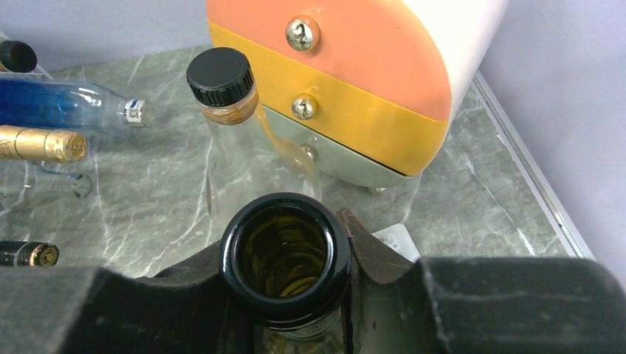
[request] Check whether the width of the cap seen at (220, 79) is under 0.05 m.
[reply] yes
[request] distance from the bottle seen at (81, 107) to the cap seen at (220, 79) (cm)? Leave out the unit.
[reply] 34.6
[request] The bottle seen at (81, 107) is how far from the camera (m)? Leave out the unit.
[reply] 0.381
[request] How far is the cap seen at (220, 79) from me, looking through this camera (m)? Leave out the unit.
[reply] 0.138
